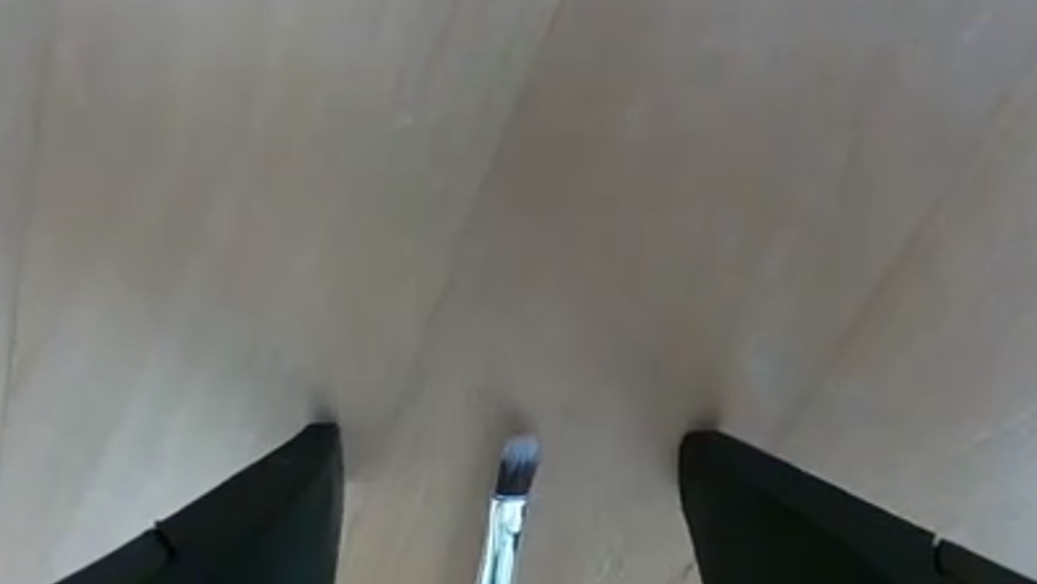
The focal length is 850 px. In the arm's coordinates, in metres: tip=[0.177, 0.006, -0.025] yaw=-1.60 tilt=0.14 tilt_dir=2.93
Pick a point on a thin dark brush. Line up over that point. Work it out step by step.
Thin dark brush: at (493, 582)
Spot straight below the gripper: (515, 463)
Error right in the picture ≈ -0.004 m
Error up in the picture ≈ -0.012 m
Picture right, in the arm's axes = (cos(yaw), sin(yaw)) = (cos(-1.60), sin(-1.60)) = (-0.029, -1.000)
Picture up, in the arm's axes = (-sin(yaw), cos(yaw)) = (1.000, -0.029)
Move = error right × picture right + error up × picture up = -0.004 × (-0.029, -1.000) + (-0.012) × (1.000, -0.029) = (-0.012, 0.004) m
Target = tip + move = (0.177, 0.006) + (-0.012, 0.004) = (0.165, 0.010) m
Length of the move = √((-0.012)² + 0.004²) = 0.013 m
Lined up to begin with (within 0.02 m)? 0.013 < 0.02, so yes
